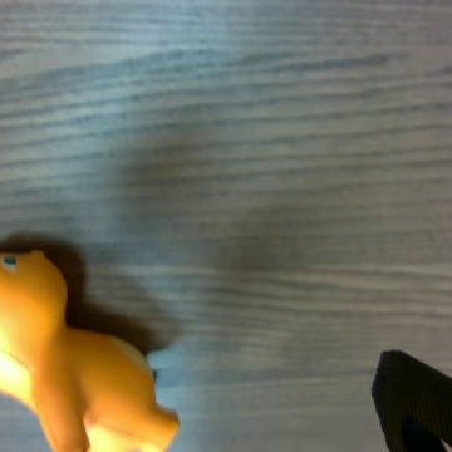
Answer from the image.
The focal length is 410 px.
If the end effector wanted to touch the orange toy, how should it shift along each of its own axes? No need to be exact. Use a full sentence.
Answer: The fingertips will meet the orange toy after a gripper-frame move of 49 mm to the left, 80 mm down and 80 mm forward.
